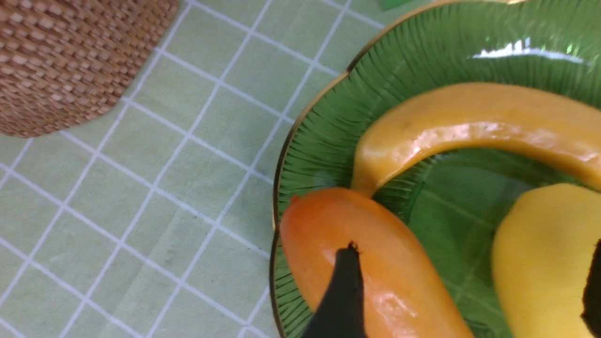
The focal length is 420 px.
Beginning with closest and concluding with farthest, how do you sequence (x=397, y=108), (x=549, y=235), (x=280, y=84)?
(x=549, y=235)
(x=397, y=108)
(x=280, y=84)

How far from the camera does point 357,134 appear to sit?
24.0 cm

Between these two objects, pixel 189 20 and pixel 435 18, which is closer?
pixel 435 18

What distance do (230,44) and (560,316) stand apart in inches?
9.39

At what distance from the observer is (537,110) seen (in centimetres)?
19.9

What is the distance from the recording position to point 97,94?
267 mm

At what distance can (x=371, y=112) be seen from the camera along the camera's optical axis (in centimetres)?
24.1

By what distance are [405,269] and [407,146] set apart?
0.210 feet

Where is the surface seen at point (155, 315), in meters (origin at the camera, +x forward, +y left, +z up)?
(0.260, 0.094, -0.085)

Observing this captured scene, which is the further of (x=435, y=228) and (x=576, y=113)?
(x=435, y=228)

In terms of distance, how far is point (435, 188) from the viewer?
0.25 m

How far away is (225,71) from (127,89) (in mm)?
68

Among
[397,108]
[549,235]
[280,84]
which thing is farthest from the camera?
[280,84]

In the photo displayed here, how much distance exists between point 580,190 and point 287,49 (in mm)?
185

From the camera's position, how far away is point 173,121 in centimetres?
28.1

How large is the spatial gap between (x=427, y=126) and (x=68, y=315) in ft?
0.80

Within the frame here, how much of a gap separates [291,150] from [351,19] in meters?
0.11

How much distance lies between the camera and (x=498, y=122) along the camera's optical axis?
203mm

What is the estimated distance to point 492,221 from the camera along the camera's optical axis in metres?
0.24

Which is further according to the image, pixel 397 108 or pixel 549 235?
pixel 397 108

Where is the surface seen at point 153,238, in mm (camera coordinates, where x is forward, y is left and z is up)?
(269, 98, -39)

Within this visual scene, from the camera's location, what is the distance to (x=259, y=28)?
11.20 inches

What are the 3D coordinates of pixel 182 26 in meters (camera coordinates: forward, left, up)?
(0.292, 0.086, 0.103)
